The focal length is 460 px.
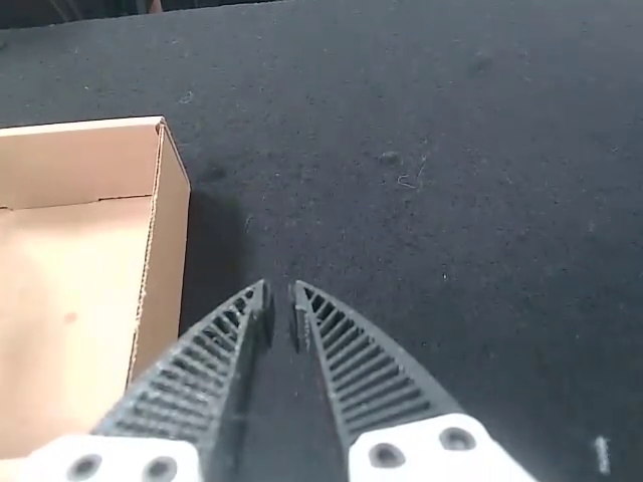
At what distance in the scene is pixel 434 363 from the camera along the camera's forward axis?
0.19m

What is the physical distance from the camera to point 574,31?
312 mm

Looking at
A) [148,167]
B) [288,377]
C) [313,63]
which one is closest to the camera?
[288,377]

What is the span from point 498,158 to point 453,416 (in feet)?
0.66

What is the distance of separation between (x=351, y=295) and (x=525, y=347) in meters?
0.08

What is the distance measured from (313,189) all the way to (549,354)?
0.14 meters

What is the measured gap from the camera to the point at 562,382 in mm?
187

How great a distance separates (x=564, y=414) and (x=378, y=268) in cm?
9.5

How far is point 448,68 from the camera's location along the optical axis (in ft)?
0.98

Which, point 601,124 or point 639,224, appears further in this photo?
point 601,124

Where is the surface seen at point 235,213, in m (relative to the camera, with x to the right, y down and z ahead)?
(-0.042, -0.012, 0.241)

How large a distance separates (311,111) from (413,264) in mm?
120

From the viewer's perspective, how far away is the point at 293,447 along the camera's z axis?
17.8cm

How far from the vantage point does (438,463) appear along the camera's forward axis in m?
0.08

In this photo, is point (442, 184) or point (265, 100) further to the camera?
point (265, 100)

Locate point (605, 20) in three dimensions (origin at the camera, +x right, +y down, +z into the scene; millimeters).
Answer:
(203, -151, 318)

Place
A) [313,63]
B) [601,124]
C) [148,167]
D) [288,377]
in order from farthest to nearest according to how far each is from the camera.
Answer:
[313,63] > [601,124] > [148,167] > [288,377]

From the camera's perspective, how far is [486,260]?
219 millimetres

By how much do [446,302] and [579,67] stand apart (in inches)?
7.66

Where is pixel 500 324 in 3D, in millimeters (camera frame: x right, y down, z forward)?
(82, 39, 201)

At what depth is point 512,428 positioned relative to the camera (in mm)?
178

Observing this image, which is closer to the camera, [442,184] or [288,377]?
[288,377]

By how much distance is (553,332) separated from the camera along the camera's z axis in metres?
0.20
